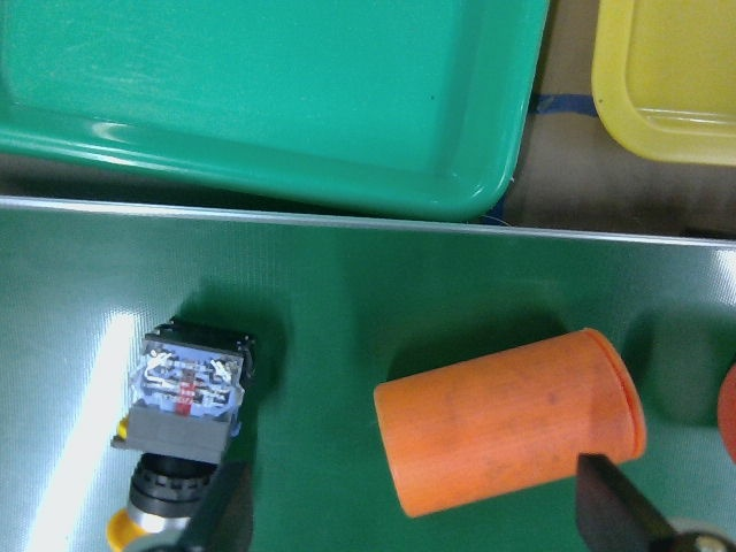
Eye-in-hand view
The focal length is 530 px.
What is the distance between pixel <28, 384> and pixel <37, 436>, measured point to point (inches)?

0.8 inches

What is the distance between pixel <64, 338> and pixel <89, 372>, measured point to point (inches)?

0.6 inches

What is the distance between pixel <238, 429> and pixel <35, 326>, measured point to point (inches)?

3.2 inches

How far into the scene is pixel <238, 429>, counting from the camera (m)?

0.198 metres

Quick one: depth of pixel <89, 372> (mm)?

197 millimetres

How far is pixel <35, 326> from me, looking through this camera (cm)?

19.3 centimetres

